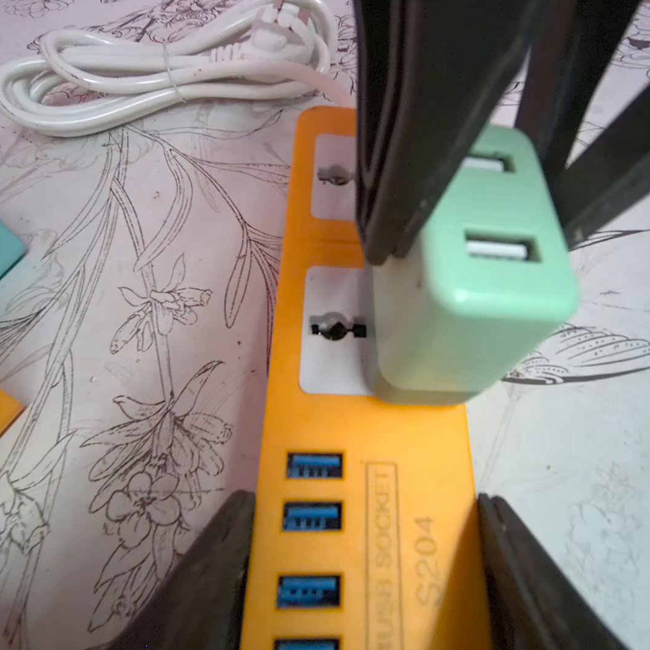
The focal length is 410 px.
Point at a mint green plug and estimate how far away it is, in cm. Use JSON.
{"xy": [480, 293], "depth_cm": 6.1}
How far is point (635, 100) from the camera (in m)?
0.060
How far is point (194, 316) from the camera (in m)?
0.157
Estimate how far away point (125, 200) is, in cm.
19.4
